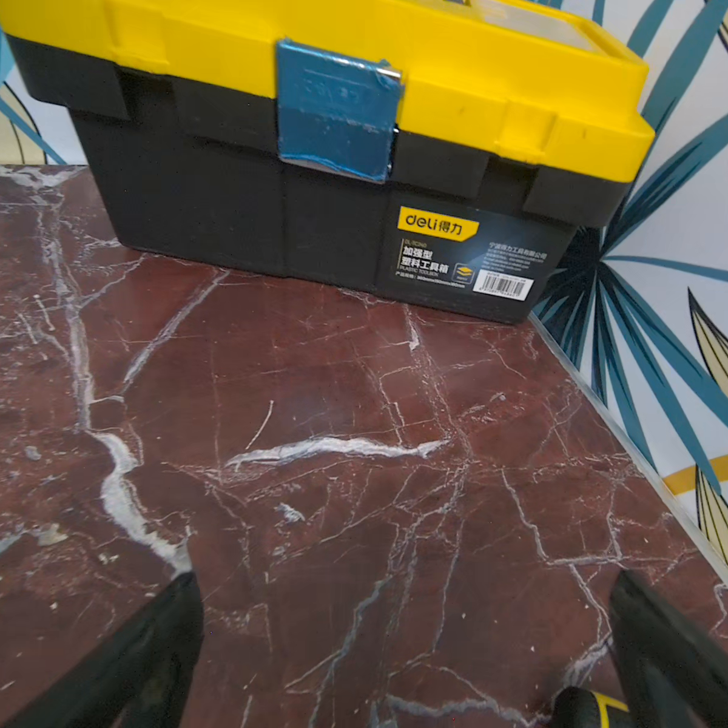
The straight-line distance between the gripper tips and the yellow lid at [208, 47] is 25.2 centimeters.
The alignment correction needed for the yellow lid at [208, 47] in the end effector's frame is 10.3 centimeters to the left and 12.8 centimeters up.
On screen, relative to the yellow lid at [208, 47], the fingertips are lower.
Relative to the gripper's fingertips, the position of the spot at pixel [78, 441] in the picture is higher.
